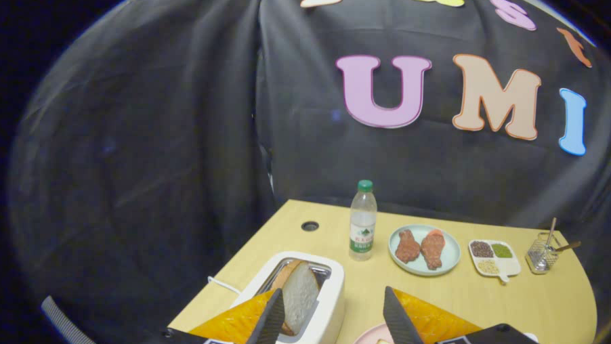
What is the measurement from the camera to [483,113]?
560 mm

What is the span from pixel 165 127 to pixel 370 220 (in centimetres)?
64.1

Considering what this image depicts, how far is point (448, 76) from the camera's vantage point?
0.579 meters

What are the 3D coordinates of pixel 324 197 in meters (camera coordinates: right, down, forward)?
(0.080, 0.125, 0.954)

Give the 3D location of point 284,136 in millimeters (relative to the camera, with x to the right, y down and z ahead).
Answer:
(-85, -164, 879)

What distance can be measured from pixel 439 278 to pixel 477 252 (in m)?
0.170

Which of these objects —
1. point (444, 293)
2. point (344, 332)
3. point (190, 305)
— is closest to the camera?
point (344, 332)

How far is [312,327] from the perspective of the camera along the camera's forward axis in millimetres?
189

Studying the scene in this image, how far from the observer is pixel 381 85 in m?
0.703

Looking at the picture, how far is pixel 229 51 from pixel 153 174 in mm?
556

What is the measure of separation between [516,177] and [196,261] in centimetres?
123.7

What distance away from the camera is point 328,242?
0.620m

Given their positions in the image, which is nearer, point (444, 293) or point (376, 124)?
point (444, 293)

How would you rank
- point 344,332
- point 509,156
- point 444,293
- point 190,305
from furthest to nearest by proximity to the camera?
point 509,156 > point 190,305 > point 444,293 > point 344,332

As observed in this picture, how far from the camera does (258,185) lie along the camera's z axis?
0.943 m

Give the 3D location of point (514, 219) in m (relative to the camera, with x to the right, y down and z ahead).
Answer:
(0.837, 0.182, 0.579)

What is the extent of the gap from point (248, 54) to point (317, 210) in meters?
0.767

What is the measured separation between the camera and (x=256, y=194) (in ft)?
3.051

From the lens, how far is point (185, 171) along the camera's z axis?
2.109ft

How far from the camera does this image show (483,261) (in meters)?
0.402

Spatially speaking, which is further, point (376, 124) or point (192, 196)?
point (376, 124)

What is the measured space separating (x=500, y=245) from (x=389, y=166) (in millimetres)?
516

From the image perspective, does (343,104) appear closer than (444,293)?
No
